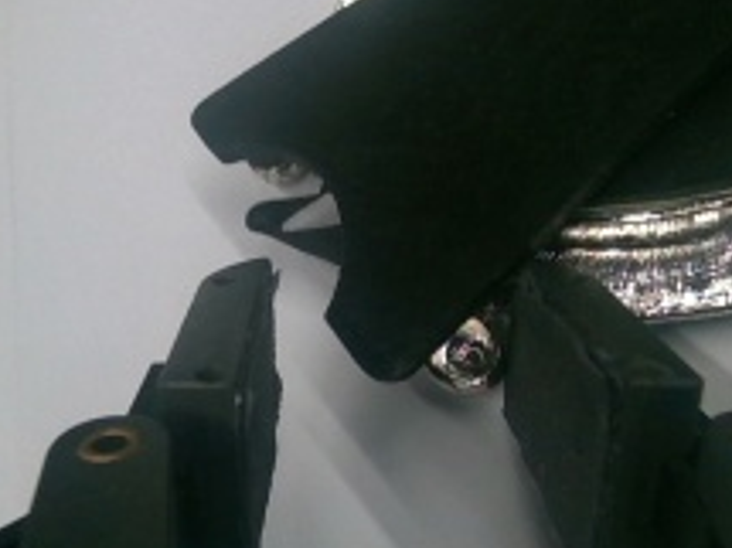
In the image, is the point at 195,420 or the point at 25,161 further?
the point at 25,161

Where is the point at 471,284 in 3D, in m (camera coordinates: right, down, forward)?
(0.013, 0.001, 0.096)

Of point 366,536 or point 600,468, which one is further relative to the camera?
point 366,536

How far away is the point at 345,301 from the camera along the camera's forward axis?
0.326 feet

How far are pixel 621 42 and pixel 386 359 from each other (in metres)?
0.067

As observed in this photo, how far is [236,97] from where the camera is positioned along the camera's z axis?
0.415ft

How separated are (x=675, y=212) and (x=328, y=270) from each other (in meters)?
0.058

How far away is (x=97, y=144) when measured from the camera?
0.171 meters

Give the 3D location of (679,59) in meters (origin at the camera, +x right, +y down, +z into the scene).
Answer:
(0.049, -0.033, 0.117)

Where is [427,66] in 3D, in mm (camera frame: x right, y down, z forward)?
(11, -37, 132)

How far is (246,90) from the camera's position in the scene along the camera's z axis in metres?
0.127

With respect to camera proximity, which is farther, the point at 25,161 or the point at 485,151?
the point at 25,161

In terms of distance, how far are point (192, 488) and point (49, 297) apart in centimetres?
10.1

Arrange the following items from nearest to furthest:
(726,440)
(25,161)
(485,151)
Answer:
(726,440) < (485,151) < (25,161)

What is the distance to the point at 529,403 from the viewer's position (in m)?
0.084

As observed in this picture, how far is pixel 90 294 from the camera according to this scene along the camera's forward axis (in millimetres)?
151

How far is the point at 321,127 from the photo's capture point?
0.391 feet

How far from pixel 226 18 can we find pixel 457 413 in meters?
0.112

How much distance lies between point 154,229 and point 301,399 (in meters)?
0.053

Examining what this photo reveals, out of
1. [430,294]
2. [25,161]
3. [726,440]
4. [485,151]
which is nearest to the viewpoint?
[726,440]

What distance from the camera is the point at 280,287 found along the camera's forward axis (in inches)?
5.33

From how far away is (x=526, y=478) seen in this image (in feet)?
0.352

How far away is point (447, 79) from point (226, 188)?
51mm
